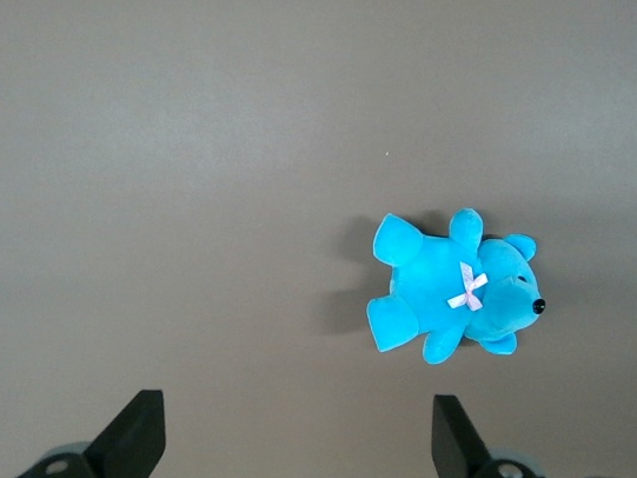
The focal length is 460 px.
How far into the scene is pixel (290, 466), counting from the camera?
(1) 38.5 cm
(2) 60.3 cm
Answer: (2)
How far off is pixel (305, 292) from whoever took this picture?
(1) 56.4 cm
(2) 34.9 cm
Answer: (1)
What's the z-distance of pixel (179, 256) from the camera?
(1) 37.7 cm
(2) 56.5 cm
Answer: (2)
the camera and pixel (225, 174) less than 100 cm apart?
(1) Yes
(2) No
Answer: (1)
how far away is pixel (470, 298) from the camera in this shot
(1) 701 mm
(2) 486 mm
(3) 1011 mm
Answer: (2)
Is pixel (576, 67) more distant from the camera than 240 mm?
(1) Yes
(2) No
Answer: (1)
